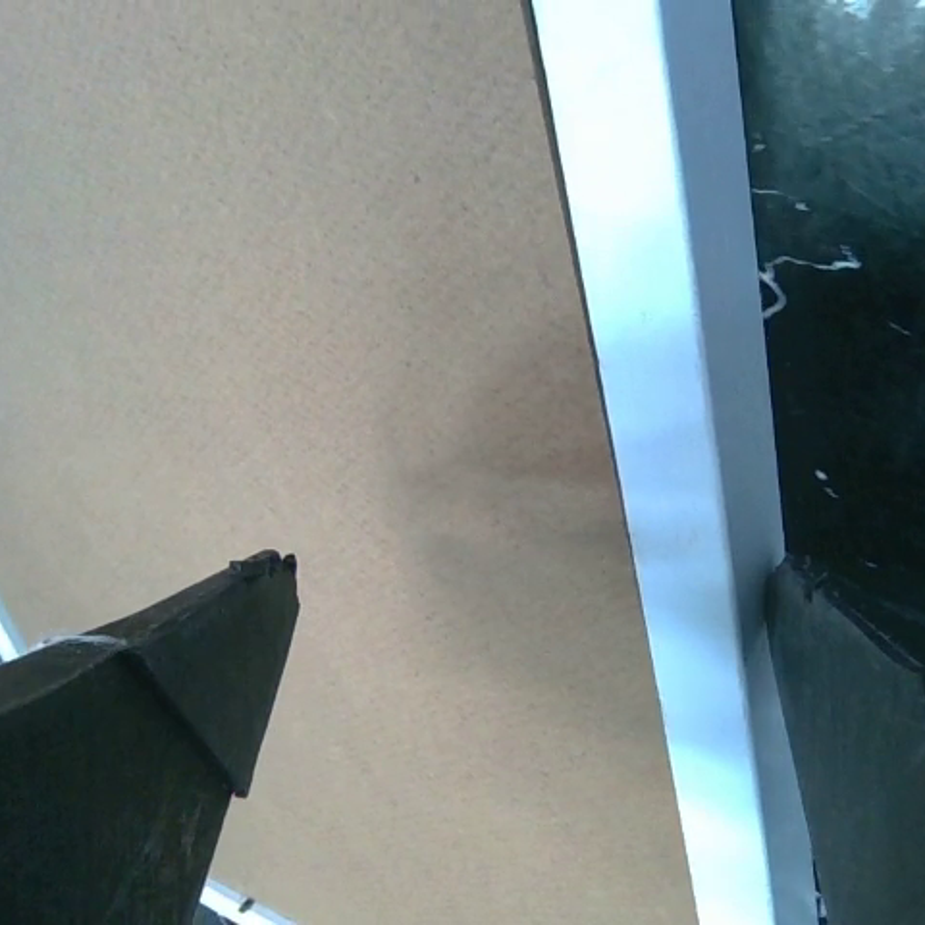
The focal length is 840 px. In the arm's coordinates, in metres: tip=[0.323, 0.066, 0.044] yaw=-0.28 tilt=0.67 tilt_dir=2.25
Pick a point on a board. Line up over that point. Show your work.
Board: at (232, 290)
Spot straight below the gripper: (579, 521)
Offset right in the picture ≈ -0.088 m
Offset up in the picture ≈ 0.034 m
Picture right, in the arm's axes = (cos(yaw), sin(yaw)) = (cos(-0.28), sin(-0.28)) = (0.961, -0.276)
Picture up, in the arm's axes = (-sin(yaw), cos(yaw)) = (0.276, 0.961)
Move = offset right * picture right + offset up * picture up = -0.088 * (0.961, -0.276) + 0.034 * (0.276, 0.961) = (-0.075, 0.057) m
Target = tip + move = (0.323, 0.066) + (-0.075, 0.057) = (0.248, 0.123) m
Length of the move = sqrt((-0.075)^2 + 0.057^2) = 0.094 m
Lined up before the move (within 0.02 m)? 0.094 >= 0.02, so no
